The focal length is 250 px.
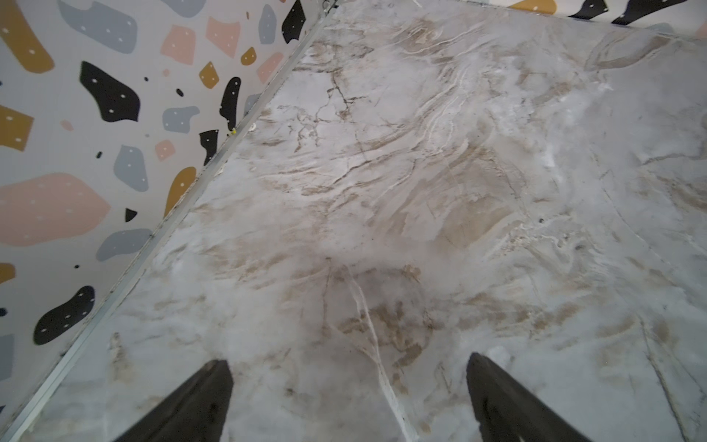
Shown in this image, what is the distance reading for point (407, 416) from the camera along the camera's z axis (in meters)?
0.14

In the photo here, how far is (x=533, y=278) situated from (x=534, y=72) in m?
0.20

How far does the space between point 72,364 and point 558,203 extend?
36.5 centimetres

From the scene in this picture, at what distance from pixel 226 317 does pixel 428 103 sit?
243 millimetres

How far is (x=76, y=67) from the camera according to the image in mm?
176

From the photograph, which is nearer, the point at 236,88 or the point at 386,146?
the point at 386,146

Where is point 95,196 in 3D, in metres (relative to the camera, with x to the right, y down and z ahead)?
(-0.218, -0.026, 0.212)

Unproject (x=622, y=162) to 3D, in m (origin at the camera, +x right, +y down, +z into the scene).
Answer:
(0.216, -0.050, 0.196)

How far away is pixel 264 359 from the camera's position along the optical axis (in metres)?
0.16

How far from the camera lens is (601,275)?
0.16 meters

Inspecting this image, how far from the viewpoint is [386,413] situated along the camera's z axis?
0.14 meters

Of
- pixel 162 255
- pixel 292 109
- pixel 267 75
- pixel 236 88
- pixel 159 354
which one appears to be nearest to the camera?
pixel 159 354

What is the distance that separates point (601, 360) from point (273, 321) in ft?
0.66

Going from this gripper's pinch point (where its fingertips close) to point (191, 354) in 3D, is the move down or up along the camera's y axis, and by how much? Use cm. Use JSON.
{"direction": "down", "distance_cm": 2.8}

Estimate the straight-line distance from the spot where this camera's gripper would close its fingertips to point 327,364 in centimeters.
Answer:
6.9

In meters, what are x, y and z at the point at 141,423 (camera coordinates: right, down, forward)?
(-0.054, 0.047, 0.063)

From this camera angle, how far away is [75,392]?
163 mm

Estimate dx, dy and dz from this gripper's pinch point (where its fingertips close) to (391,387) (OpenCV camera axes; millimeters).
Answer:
(25, 38, 53)

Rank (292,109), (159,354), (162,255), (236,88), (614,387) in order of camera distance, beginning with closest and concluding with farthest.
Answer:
(614,387), (159,354), (162,255), (292,109), (236,88)

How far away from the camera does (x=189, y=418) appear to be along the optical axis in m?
0.07

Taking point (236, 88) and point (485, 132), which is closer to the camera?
point (485, 132)

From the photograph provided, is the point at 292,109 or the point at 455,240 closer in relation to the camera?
the point at 455,240

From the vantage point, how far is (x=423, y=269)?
0.573 ft

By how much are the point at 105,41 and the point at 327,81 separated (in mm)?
177

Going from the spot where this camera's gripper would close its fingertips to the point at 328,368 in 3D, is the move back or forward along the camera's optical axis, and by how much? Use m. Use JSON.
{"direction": "forward", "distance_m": 0.060}

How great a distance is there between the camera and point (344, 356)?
157 mm

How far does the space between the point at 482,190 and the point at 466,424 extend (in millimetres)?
148
